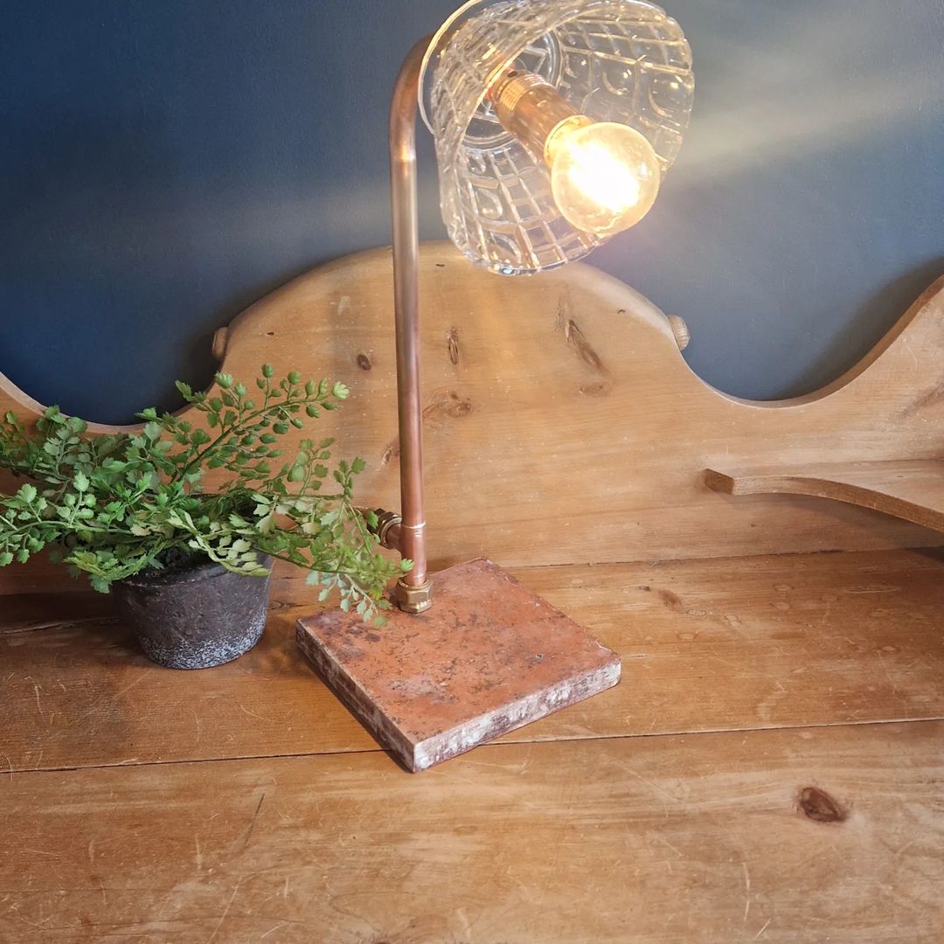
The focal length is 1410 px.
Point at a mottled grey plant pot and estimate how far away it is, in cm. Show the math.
Position in the image: (193, 614)
Edges: (118, 613), (266, 614)
Apparent size = sqrt((266 - 118)^2 + (614 - 613)^2) = 148 px
Physical size ≈ 9.5 cm
Depth = focal length * physical size / apparent size = 1410 * 9.5 / 148 = 90.5 cm
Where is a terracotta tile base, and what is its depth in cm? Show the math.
Position in the image: (459, 663)
Edges: (322, 675), (614, 652)
Apparent size = sqrt((614 - 322)^2 + (675 - 652)^2) = 293 px
Physical size ≈ 18.7 cm
Depth = focal length * physical size / apparent size = 1410 * 18.7 / 293 = 90.0 cm
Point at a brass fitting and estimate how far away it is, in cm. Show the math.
Position in the image: (533, 110)
Edges: (495, 79), (563, 135)
Apparent size = sqrt((563 - 495)^2 + (135 - 79)^2) = 88 px
Physical size ≈ 4.7 cm
Depth = focal length * physical size / apparent size = 1410 * 4.7 / 88 = 75.3 cm
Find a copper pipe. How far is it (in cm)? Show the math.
Position in the image: (409, 320)
Edges: (413, 46), (413, 608)
Apparent size = 608 - 46 = 562 px
Physical size ≈ 34.9 cm
Depth = focal length * physical size / apparent size = 1410 * 34.9 / 562 = 87.6 cm
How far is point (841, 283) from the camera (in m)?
1.03
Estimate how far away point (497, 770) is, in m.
0.84
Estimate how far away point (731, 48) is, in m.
0.96
